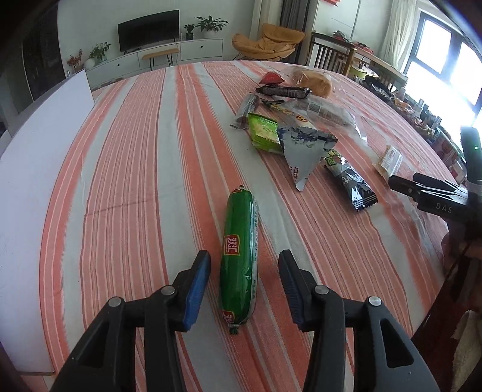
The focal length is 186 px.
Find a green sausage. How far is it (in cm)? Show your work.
Pixel: (239, 256)
Edges: (221, 259), (257, 260)
Size in pixels = √((257 - 221)² + (260 - 259)²) = 36 px
Real size ≈ 2.3 cm
Depth = focal length × real size / size in pixels = 186 × 2.3 / 36 = 11.9 cm
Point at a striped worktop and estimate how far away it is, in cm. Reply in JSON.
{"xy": [135, 151], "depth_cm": 18.5}
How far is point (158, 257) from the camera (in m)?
0.123
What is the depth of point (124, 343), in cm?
4.5
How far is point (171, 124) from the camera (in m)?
0.217
